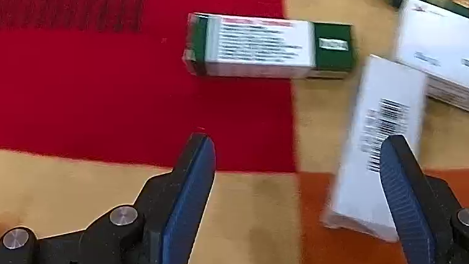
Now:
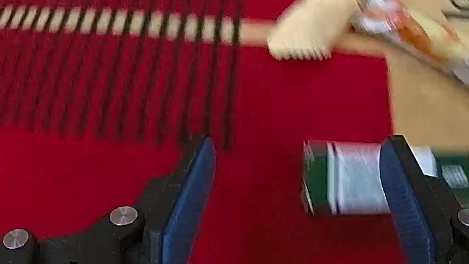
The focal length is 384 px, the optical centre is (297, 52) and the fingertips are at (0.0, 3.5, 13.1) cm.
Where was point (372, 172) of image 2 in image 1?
[250, 35]
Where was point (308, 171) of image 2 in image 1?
[191, 32]
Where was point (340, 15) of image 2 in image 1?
out of view
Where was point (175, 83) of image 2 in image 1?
out of view
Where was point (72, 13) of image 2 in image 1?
out of view
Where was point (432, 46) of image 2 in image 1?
out of view
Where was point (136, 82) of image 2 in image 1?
out of view
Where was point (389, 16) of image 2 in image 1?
out of view
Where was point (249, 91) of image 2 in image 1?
out of view
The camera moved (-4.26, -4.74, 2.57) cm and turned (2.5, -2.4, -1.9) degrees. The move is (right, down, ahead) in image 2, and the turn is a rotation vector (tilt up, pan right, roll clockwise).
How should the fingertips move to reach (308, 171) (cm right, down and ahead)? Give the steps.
Same point in image 1: (191, 32)
Lens distortion: small
Without the rotation = (191, 32) rotated by (-2.5, 2.4, 1.9) degrees = (209, 46)
Parallax in y = 46 - 171 = -125 px
Pixels from centre = 46 - 52 = -6 px
Depth = (focal length * move down - pixels from centre * move ahead) / parallax = (384 * (-4.74) - (-6) * 2.57) / (-125) = (-1820.16 - (-15.42)) / (-125) = -1804.74 / (-125) = 14.4 cm
Right of the camera = (x - centre x) * depth / focal length = (308 - 297) * 14.4 / 384 = 0.4 cm
Down from the camera = (y - centre y) * depth / focal length = (171 - 52) * 14.4 / 384 = 4.5 cm
Offset = (right, down, depth) - fingertips = (0.4, 4.5, 14.4) - (0.0, 3.5, 13.1) = (0.4, 1.0, 1.3) cm
Would the fingertips close on that exact spot? maybe
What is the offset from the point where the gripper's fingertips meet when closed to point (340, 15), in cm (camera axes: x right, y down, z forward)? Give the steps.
Same point in image 1: out of view, so can't triangulate
Depth ~ 18.8 cm
Right of the camera = (x - centre x) * depth / focal length = (340 - 297) * 18.8 / 384 = 2.1 cm
Down from the camera = (y - centre y) * depth / focal length = (15 - 52) * 18.8 / 384 = -1.8 cm
Offset = (right, down, depth) - fingertips = (2.1, -1.8, 18.8) - (0.0, 3.5, 13.1) = (2.1, -5.3, 5.7) cm
Would the fingertips close on that exact spot? no
